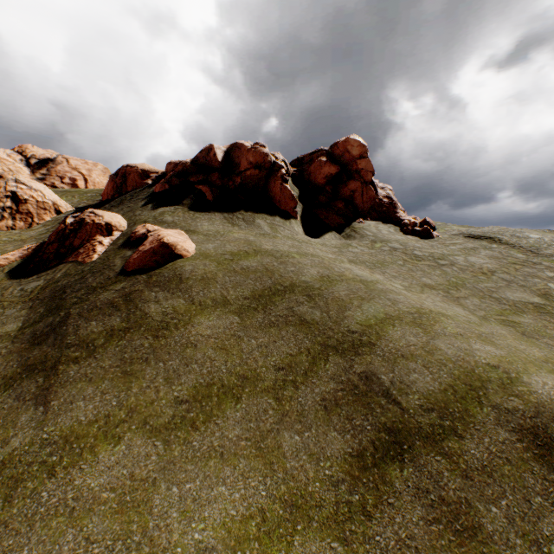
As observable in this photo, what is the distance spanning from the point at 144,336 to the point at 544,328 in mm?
17310

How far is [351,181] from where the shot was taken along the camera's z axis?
1041 inches

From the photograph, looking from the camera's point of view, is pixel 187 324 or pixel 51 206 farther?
pixel 51 206

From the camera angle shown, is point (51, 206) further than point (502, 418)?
Yes

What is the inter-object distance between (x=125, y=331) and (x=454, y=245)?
2396 cm

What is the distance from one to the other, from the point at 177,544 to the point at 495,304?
16.9 meters

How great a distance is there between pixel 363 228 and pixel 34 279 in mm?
23075

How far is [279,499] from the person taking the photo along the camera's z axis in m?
6.06

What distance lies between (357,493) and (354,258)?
536 inches

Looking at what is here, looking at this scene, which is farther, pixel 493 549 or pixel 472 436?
pixel 472 436

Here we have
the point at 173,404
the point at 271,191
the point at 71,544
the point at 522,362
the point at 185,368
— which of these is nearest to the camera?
the point at 71,544

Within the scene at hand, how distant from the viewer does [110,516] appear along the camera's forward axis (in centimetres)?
548

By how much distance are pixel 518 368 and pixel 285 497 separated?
7.94 meters

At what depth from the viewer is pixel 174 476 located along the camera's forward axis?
20.4 ft

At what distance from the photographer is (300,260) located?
14.4 metres

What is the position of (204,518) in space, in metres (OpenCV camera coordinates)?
(-1.46, 4.87, 5.60)

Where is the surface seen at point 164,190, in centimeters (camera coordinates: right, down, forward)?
(-874, -673, 2142)

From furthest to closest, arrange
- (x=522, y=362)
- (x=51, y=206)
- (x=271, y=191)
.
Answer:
(x=51, y=206)
(x=271, y=191)
(x=522, y=362)

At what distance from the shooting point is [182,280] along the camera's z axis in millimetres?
11562

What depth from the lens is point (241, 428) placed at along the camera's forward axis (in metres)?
7.28

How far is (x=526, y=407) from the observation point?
7398 millimetres

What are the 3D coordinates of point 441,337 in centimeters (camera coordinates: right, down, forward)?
(590, 217, 997)

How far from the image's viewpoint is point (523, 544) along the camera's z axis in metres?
5.35
